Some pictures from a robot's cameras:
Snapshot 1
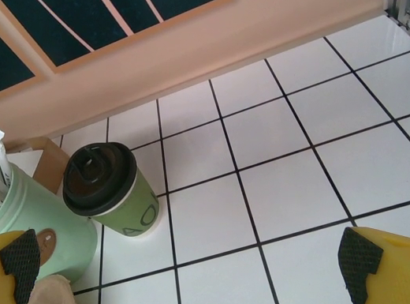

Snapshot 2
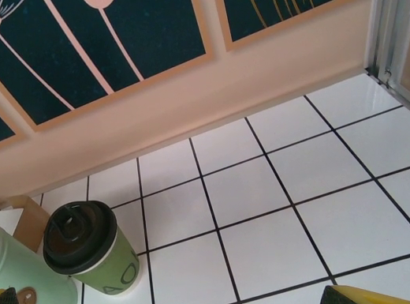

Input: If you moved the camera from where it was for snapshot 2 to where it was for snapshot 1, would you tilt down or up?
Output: down
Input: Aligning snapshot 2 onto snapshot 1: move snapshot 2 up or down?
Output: up
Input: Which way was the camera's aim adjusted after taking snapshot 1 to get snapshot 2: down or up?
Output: up
